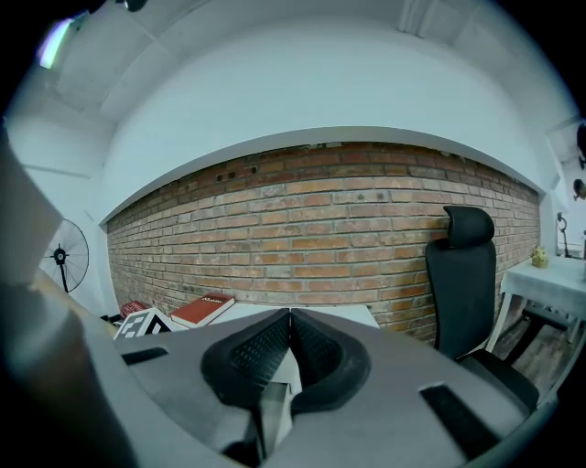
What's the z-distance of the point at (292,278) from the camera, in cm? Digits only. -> 55.0
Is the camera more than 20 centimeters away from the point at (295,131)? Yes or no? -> yes
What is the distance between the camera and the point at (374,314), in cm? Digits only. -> 49.0
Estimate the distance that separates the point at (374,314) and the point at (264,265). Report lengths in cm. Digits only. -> 51.9
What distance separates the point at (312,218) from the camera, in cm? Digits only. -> 53.1
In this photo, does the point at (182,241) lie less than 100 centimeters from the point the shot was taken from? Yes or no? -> yes
